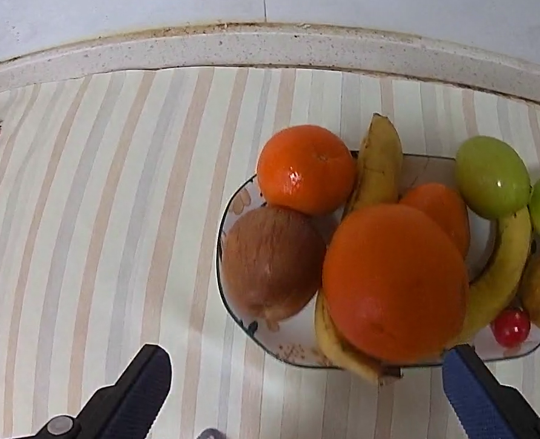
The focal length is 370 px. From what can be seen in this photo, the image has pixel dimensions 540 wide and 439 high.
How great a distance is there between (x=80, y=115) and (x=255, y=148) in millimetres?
196

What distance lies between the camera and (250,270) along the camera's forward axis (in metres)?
0.205

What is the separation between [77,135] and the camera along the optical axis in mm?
334

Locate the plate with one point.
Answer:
(236,208)

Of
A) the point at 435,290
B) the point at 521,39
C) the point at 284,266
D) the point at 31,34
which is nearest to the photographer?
the point at 435,290

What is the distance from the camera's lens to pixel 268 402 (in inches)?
9.32

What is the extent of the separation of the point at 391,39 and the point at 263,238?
227 millimetres

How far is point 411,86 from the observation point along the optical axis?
326 mm

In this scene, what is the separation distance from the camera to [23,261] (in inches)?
11.43

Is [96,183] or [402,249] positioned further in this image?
[96,183]

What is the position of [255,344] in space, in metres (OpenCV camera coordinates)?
(-0.011, 0.087, 0.250)

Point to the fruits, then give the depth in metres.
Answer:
[393,275], 0.156 metres

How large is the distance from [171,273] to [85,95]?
228mm

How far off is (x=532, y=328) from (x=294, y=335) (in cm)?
17.2

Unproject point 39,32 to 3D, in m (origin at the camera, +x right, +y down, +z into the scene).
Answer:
(-0.252, -0.203, 0.308)

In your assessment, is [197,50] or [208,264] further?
[197,50]

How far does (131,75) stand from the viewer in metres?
0.355

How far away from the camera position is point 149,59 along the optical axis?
34.5 centimetres

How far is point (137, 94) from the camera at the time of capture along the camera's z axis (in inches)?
13.61
